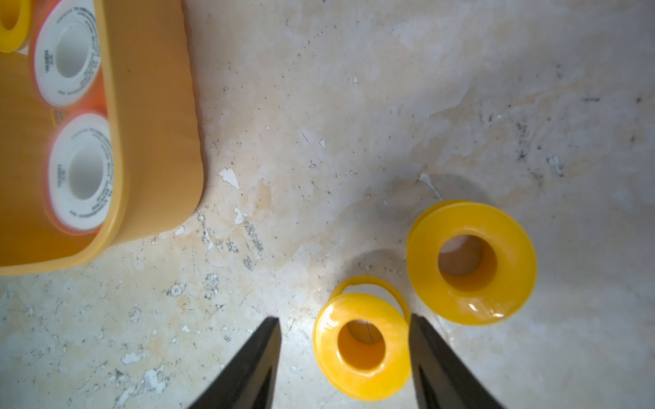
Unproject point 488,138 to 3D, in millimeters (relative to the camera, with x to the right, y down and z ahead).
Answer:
(88, -33, 131)

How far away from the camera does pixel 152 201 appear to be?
0.440 feet

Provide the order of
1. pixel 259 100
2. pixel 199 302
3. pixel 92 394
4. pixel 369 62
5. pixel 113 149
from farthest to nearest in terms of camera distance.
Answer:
pixel 92 394 → pixel 199 302 → pixel 259 100 → pixel 369 62 → pixel 113 149

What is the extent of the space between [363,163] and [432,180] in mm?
43

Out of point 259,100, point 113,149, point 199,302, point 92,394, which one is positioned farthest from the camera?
point 92,394

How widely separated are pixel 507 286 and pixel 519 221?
0.040 metres

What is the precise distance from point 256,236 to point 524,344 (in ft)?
0.583

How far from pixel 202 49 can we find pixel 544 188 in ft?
0.807

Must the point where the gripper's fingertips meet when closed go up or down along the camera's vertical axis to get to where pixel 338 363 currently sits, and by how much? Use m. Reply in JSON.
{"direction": "down", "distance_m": 0.035}

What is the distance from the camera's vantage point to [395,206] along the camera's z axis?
14.5 centimetres

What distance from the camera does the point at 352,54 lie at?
0.488ft

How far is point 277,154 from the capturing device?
0.539 ft

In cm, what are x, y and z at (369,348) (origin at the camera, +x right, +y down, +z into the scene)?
(2.2, 8.7, 14.4)

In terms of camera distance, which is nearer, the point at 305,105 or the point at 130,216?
the point at 130,216

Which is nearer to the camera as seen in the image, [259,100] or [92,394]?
[259,100]

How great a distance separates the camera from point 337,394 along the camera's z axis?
0.158m

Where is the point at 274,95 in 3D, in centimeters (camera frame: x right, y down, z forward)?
(-4.3, -6.9, 16.3)

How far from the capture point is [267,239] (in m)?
0.168

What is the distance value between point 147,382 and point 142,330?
0.145ft

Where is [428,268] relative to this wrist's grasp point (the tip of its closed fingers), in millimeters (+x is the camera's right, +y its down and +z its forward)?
(47, -18, 22)

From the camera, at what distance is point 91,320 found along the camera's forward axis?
0.221 metres

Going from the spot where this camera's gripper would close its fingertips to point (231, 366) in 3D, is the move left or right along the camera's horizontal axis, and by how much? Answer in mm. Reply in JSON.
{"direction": "left", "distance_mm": 31}

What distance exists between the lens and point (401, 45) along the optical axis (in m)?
0.141

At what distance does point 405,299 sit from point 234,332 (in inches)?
5.25

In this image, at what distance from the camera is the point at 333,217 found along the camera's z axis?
0.155 metres

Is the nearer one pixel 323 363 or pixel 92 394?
pixel 323 363

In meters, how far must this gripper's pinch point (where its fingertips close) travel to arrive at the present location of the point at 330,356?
0.048
